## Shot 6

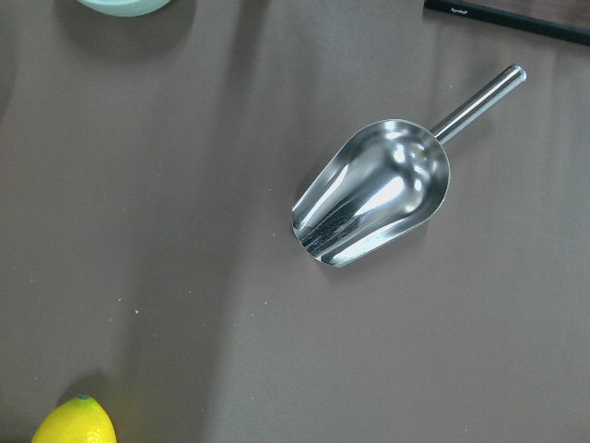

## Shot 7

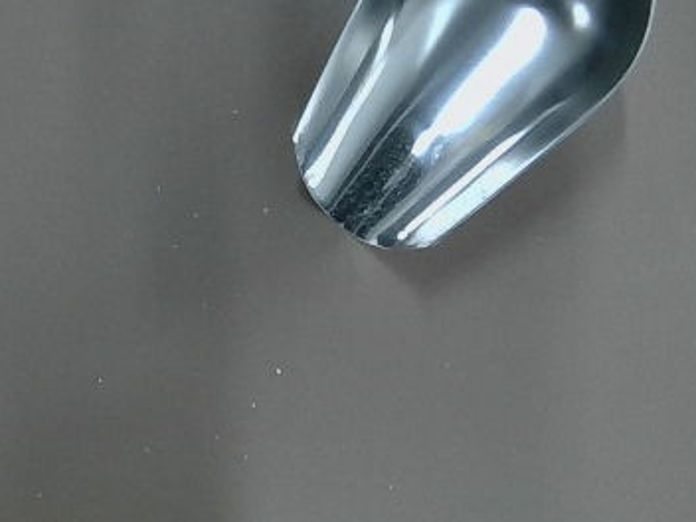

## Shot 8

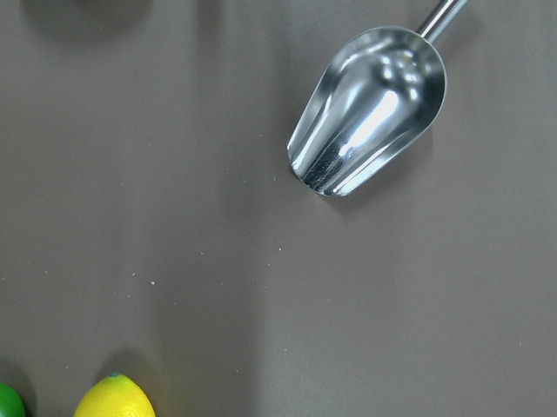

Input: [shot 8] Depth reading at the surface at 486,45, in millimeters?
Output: 363 mm
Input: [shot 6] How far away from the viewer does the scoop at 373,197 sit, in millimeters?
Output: 380 mm
